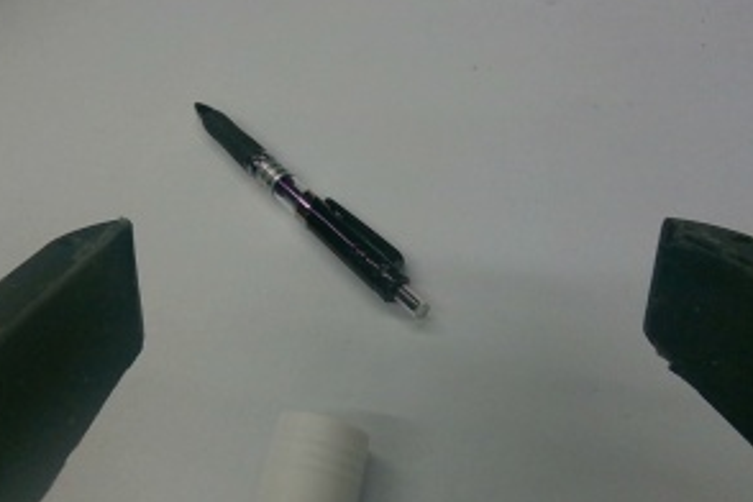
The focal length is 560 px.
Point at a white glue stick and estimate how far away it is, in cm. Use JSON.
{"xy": [311, 467], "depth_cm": 13.2}
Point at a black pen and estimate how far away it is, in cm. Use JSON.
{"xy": [318, 213], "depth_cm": 19.6}
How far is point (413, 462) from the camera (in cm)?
14.9
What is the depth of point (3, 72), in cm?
33.6
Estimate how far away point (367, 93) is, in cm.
24.0
